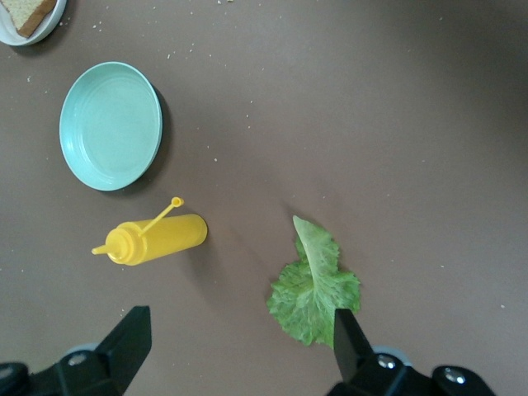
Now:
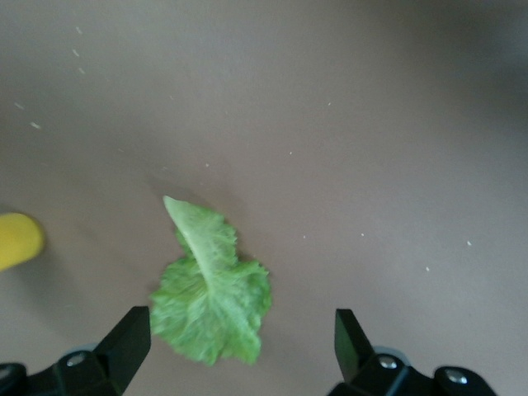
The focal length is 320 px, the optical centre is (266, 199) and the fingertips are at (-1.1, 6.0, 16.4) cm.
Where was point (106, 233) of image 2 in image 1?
[248, 236]
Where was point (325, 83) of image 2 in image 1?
[422, 145]
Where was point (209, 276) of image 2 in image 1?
[316, 277]
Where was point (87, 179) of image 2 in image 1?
[241, 197]
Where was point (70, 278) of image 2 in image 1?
[220, 263]
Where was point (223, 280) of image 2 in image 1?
[325, 282]
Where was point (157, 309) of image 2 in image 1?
[275, 295]
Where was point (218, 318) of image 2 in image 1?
[318, 309]
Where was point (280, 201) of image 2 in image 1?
[375, 230]
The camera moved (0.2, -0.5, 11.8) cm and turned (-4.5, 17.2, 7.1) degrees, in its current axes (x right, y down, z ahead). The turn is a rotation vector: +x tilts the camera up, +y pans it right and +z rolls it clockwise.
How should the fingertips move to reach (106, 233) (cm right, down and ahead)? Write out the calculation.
In image 1: (248, 236)
Lens distortion: small
With the camera's turn undone = (248, 236) rotated by (4.5, -17.2, -7.1) degrees = (151, 220)
Shift in x = 151 - 106 = 45 px
Pixels from centre = 151 - 266 = -115 px
Depth = (focal length * move right - pixels from centre * move ahead) / shift = (320 * 0.2 - (-115) * 11.8) / 45 = (64 - (-1357)) / 45 = 1421 / 45 = 31.6 cm
Right of the camera = (x - centre x) * depth / focal length = (106 - 266) * 31.6 / 320 = -15.8 cm
Down from the camera = (y - centre y) * depth / focal length = (233 - 199) * 31.6 / 320 = 3.4 cm
Offset = (right, down, depth) - fingertips = (-15.8, 3.4, 31.6) - (-1.1, 6.0, 16.4) = (-14.7, -2.6, 15.2) cm
Would the fingertips close on that exact spot? no
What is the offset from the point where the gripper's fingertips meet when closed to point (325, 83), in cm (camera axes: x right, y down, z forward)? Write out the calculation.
In image 1: (422, 145)
Lens distortion: small
With the camera's turn undone = (422, 145) rotated by (4.5, -17.2, -7.1) degrees = (309, 113)
Shift in y = 113 - 83 = 30 px
Pixels from centre = 113 - 199 = -86 px
Depth = (focal length * move down - pixels from centre * move ahead) / shift = (320 * (-0.5) - (-86) * 11.8) / 30 = (-160 - (-1014.8)) / 30 = 854.8 / 30 = 28.5 cm
Right of the camera = (x - centre x) * depth / focal length = (325 - 266) * 28.5 / 320 = 5.3 cm
Down from the camera = (y - centre y) * depth / focal length = (83 - 199) * 28.5 / 320 = -10.3 cm
Offset = (right, down, depth) - fingertips = (5.3, -10.3, 28.5) - (-1.1, 6.0, 16.4) = (6.4, -16.3, 12.1) cm
Would the fingertips close on that exact spot? no
